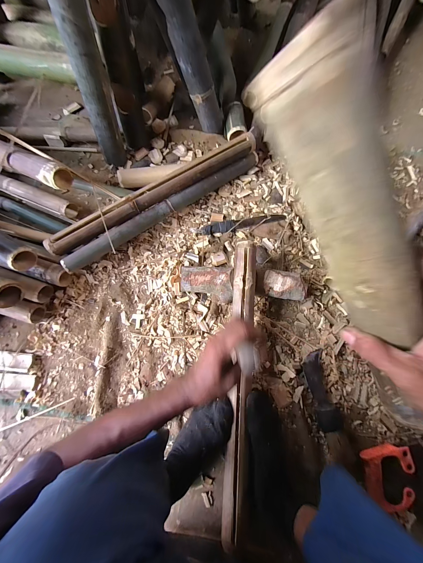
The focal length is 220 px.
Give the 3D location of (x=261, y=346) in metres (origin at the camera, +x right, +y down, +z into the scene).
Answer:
(0.131, 0.171, 0.572)

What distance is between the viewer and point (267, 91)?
14.5 cm

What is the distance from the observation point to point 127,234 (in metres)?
0.602

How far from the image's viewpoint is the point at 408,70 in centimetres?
82.2

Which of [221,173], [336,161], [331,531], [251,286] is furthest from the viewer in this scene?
[221,173]

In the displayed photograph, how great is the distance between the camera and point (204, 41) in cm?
54.9

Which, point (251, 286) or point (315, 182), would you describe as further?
point (251, 286)

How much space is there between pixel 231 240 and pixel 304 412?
1.608 ft

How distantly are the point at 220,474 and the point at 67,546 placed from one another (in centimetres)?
47.2

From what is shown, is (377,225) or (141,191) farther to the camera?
(141,191)

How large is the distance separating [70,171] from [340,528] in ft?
2.790

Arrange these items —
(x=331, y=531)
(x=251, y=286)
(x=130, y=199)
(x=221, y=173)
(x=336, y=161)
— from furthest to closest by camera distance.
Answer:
(x=221, y=173), (x=130, y=199), (x=251, y=286), (x=331, y=531), (x=336, y=161)

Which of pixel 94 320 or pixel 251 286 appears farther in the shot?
pixel 94 320

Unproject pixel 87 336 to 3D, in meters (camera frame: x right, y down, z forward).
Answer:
(-0.338, 0.151, 0.594)

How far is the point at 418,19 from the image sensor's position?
872mm

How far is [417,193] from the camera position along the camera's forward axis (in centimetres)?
68.1

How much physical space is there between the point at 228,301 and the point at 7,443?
2.076ft

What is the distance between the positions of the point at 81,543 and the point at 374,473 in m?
0.609

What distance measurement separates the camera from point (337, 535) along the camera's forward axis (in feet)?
0.838

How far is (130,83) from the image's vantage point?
60.9 cm

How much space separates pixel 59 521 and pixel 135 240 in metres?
0.608

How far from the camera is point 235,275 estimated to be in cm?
55.2

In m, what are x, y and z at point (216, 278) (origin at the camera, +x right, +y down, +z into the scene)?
(0.013, -0.008, 0.568)
